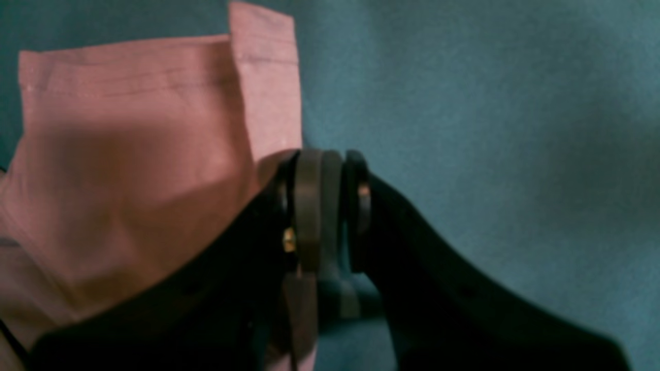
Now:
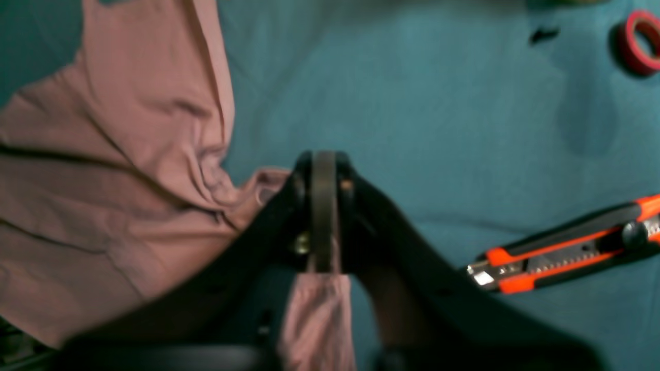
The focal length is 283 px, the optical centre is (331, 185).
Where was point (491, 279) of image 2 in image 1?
out of view
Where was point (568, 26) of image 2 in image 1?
out of view
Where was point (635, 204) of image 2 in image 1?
out of view
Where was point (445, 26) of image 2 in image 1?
out of view
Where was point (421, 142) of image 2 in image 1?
out of view
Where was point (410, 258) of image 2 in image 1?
on the gripper
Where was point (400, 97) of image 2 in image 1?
out of view
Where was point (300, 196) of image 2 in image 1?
on the gripper
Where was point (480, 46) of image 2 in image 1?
out of view
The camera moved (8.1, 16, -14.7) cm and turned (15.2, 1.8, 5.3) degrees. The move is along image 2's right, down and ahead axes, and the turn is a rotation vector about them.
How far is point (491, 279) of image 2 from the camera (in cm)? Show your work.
Same point in image 1: out of view, so can't triangulate
Depth by eye: about 20.3 cm
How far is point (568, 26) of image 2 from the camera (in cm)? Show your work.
Same point in image 1: out of view, so can't triangulate
Depth by eye: about 21.4 cm
